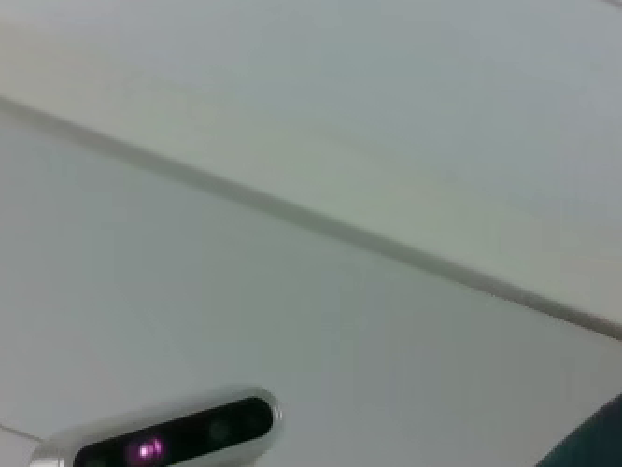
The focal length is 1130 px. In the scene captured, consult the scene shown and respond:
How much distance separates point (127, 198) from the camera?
127.5cm

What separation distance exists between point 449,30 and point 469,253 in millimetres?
579

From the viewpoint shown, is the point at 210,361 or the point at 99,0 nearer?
the point at 99,0

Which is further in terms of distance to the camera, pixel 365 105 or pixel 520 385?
pixel 520 385

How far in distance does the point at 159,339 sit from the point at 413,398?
0.293 m

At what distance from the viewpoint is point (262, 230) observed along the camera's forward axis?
1276mm

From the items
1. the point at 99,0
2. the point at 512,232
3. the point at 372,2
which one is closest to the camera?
the point at 372,2

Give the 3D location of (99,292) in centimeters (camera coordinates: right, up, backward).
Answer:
(-23.5, -6.6, -126.7)

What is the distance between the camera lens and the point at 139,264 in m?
1.270

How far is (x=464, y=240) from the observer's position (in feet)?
3.833

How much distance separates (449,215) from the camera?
1097mm

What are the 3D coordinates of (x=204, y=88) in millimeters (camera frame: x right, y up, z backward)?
(-85, 116, -907)

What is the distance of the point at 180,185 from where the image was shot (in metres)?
1.280

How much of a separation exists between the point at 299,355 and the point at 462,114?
54.6 centimetres

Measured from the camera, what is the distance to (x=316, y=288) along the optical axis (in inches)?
50.13

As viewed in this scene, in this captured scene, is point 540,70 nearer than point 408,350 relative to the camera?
Yes

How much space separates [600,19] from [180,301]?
75.9 centimetres

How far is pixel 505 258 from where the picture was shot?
1.198m

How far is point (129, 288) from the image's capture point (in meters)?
1.268

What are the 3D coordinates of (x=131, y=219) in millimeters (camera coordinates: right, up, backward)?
(-201, 16, -1273)

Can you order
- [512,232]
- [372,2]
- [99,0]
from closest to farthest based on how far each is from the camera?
[372,2]
[99,0]
[512,232]

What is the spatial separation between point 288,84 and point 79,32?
0.172m

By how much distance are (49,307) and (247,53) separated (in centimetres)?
56.5
